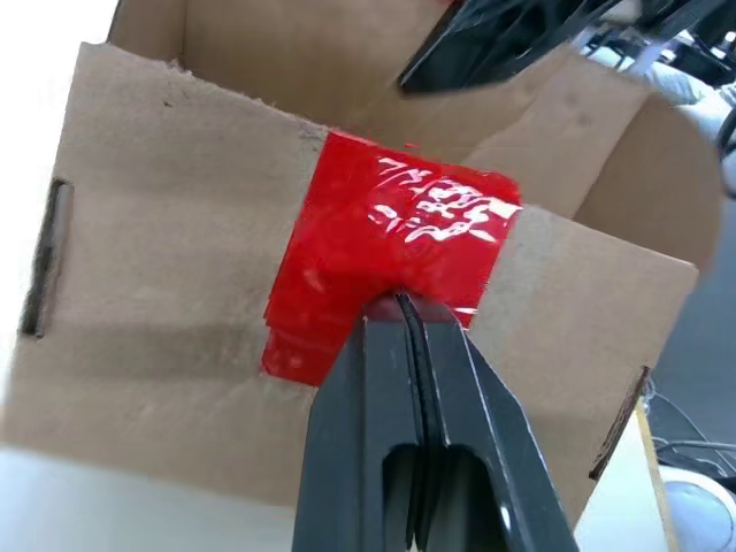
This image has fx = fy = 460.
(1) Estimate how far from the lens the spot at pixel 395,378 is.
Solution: Depth: 6.6 cm.
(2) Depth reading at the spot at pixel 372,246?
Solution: 9.8 cm or so.
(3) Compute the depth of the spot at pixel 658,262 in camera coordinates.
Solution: Roughly 10.9 cm.
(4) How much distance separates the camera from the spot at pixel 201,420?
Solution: 10.0 cm.
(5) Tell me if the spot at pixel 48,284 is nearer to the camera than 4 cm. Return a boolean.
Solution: false
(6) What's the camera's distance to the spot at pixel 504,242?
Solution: Maybe 9.8 cm.
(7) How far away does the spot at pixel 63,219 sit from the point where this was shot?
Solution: About 9.2 cm from the camera.
